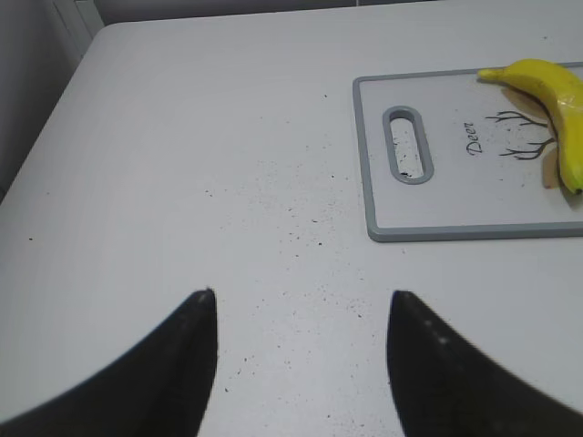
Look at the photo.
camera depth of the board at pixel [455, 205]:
39.8 cm.
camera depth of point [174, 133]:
49.8 cm.
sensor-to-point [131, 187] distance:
45.4 cm.
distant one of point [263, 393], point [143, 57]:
Point [143, 57].
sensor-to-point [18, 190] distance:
46.4 cm.
